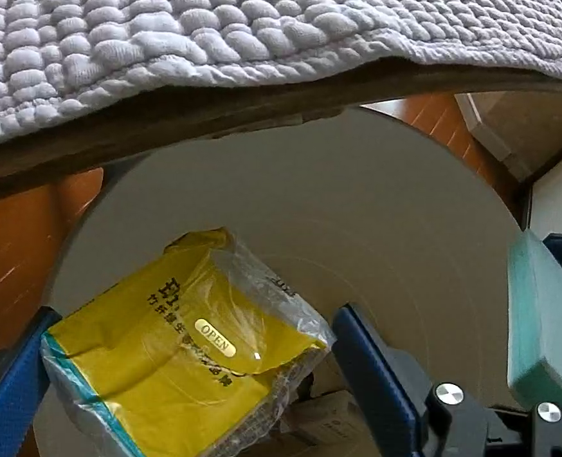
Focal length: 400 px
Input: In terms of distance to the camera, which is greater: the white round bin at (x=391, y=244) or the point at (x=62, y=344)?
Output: the white round bin at (x=391, y=244)
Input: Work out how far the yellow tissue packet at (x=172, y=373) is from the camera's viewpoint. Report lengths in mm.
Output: approximately 90 mm
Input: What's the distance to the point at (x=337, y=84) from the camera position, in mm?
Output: approximately 110 mm
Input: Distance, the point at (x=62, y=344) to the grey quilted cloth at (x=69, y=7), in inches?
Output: approximately 3.9 in
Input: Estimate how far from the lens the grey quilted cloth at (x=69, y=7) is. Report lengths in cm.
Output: approximately 9.4 cm
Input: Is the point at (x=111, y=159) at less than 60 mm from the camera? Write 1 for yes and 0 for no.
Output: 0
